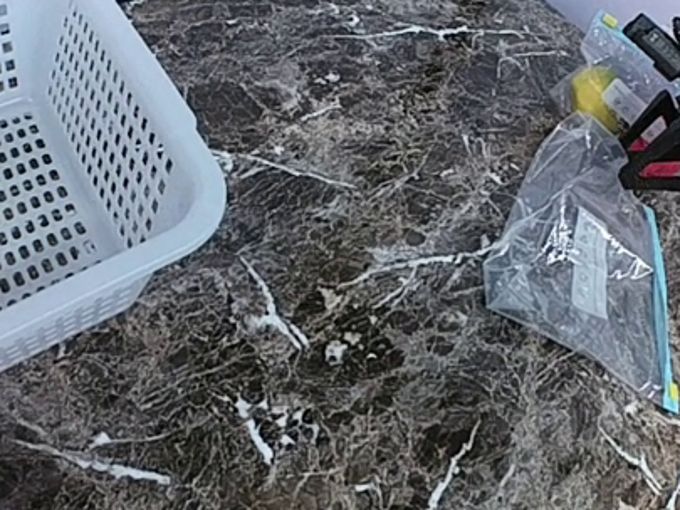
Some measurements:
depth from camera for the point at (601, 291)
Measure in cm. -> 43.0
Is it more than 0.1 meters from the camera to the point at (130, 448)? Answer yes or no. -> Yes
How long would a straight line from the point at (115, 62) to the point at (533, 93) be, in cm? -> 44.0
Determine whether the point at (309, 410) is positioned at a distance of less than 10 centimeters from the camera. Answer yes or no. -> No
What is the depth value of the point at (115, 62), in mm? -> 282
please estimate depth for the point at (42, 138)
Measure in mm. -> 353
